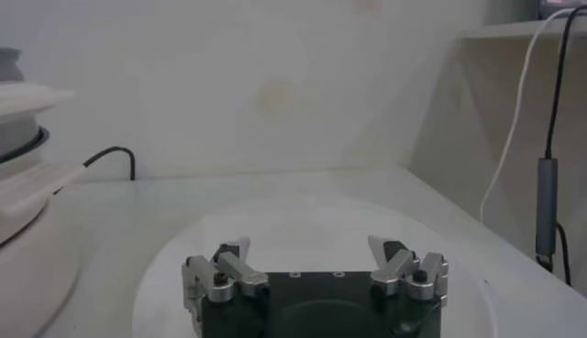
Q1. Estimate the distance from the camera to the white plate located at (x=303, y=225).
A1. 15.7 inches.

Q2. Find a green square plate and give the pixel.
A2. I'd need a view that shows the green square plate, and this one doesn't.

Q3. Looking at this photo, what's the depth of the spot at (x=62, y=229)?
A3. 11.4 inches.

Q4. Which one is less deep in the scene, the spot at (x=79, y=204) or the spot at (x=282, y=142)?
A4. The spot at (x=79, y=204).

